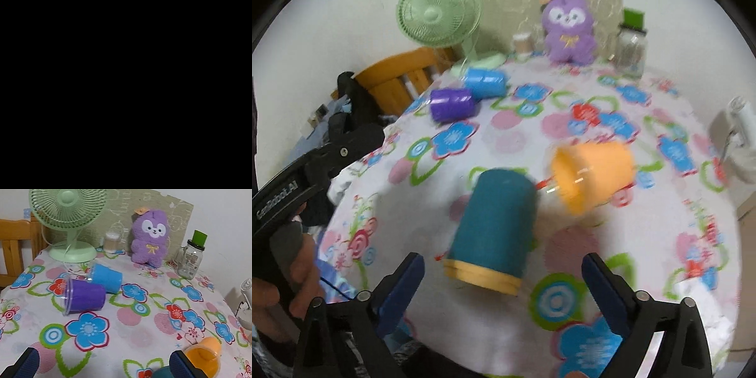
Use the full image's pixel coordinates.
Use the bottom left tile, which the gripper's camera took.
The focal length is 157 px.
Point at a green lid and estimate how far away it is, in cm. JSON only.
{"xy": [199, 238], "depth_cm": 43.8}
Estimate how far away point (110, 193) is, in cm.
48.1
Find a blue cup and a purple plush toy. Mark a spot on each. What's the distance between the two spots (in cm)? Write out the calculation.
Blue cup: pixel (107, 278), depth ≈ 34.9 cm
Purple plush toy: pixel (150, 238), depth ≈ 49.7 cm
Difference across the image ≈ 23.1 cm
Depth difference = 49.7 − 34.9 = 14.8 cm
Total distance = √(difference across the image² + depth difference²) = √(23.1² + 14.8²) = 27.4 cm
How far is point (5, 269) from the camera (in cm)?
67.9
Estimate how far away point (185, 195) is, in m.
0.449
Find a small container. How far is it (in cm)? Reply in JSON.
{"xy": [112, 242], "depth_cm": 56.5}
